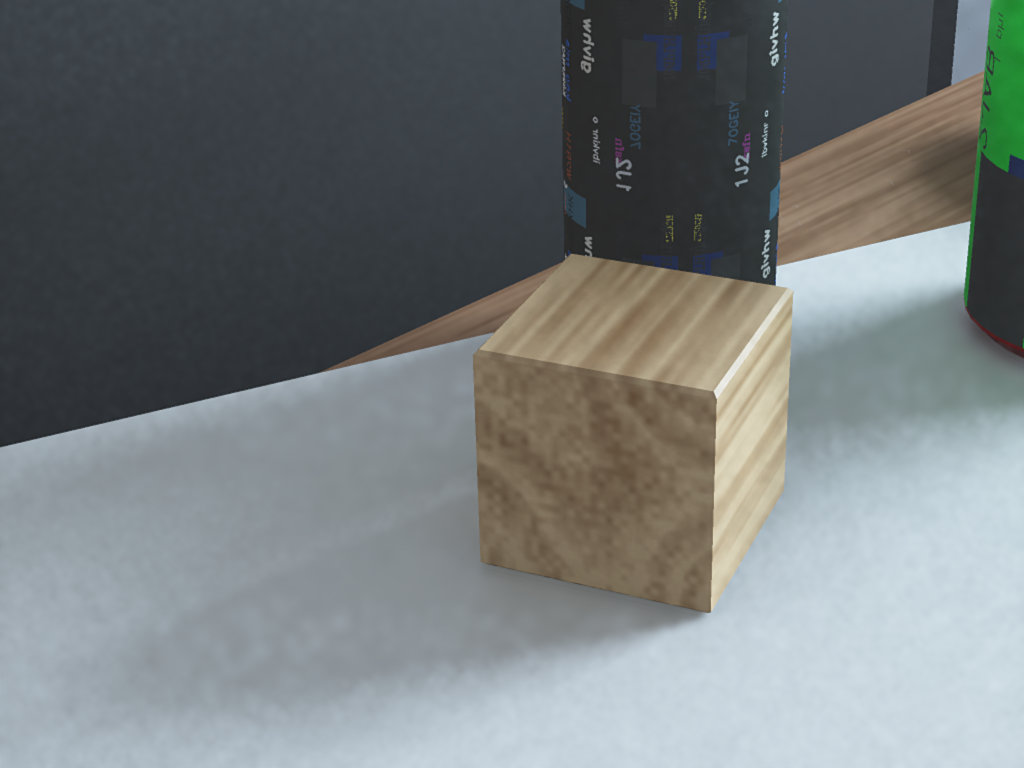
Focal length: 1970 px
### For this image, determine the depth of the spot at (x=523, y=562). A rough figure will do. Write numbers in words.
Forty centimetres.

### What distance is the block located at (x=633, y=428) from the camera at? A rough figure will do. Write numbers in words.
Thirty-seven centimetres.

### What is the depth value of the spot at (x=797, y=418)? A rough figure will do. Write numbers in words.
Forty-five centimetres.

